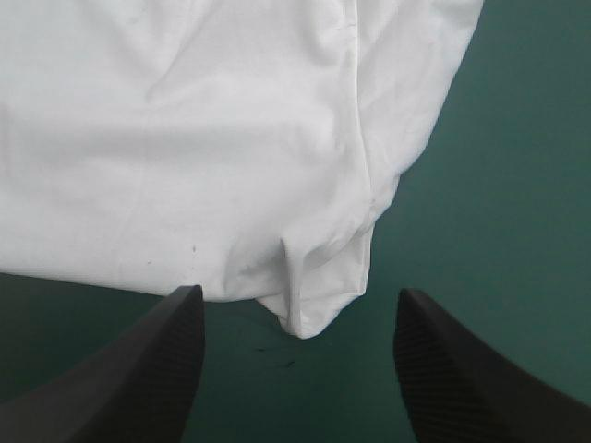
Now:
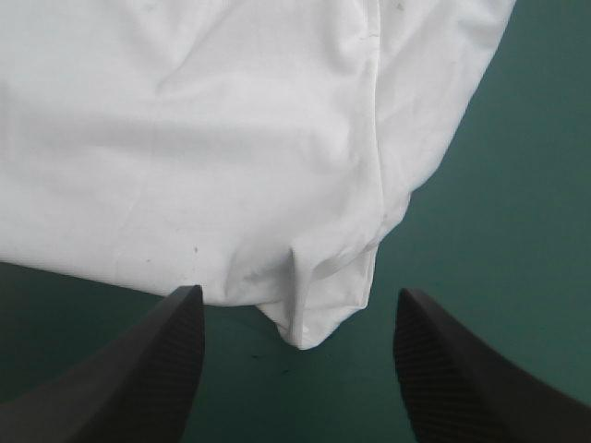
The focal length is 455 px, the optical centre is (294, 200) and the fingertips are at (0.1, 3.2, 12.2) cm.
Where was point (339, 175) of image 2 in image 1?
[326, 164]
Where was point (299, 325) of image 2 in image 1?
[297, 314]
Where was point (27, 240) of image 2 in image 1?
[33, 251]
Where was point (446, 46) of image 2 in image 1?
[423, 28]
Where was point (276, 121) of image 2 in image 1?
[261, 117]
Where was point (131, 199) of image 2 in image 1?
[129, 205]
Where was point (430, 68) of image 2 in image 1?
[409, 51]
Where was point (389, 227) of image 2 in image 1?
[378, 212]
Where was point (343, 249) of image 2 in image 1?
[333, 236]
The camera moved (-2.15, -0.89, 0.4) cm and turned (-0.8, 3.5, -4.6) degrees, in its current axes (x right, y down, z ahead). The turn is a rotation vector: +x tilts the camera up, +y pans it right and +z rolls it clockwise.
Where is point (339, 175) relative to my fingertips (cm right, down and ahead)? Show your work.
Same point in image 1: (326, 164)
Lens distortion: small
Without the rotation = (326, 164) rotated by (0.8, -3.5, 4.6) degrees = (301, 159)
Shift in x = 301 - 339 = -38 px
Pixels from centre = 301 - 294 = 7 px
Depth = (focal length * move right - pixels from centre * move ahead) / shift = (455 * (-2.15) - 7 * 0.4) / (-38) = (-978.25 - 2.8) / (-38) = -981.05 / (-38) = 25.8 cm
Right of the camera = (x - centre x) * depth / focal length = (339 - 294) * 25.8 / 455 = 2.6 cm
Down from the camera = (y - centre y) * depth / focal length = (175 - 200) * 25.8 / 455 = -1.4 cm
Offset = (right, down, depth) - fingertips = (2.6, -1.4, 25.8) - (0.1, 3.2, 12.2) = (2.5, -4.6, 13.6) cm
Is that point where the fingertips would close? no
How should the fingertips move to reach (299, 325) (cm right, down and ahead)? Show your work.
Same point in image 1: (297, 314)
Lens distortion: small
Without the rotation = (297, 314) rotated by (0.8, -3.5, 4.6) degrees = (260, 306)
Shift in x = 260 - 299 = -39 px
Pixels from centre = 260 - 294 = -34 px
Depth = (focal length * move right - pixels from centre * move ahead) / shift = (455 * (-2.15) - (-34) * 0.4) / (-39) = (-978.25 - (-13.6)) / (-39) = -964.65 / (-39) = 24.7 cm
Right of the camera = (x - centre x) * depth / focal length = (299 - 294) * 24.7 / 455 = 0.3 cm
Down from the camera = (y - centre y) * depth / focal length = (325 - 200) * 24.7 / 455 = 6.8 cm
Offset = (right, down, depth) - fingertips = (0.3, 6.8, 24.7) - (0.1, 3.2, 12.2) = (0.2, 3.6, 12.5) cm
Is that point where the fingertips would close? no
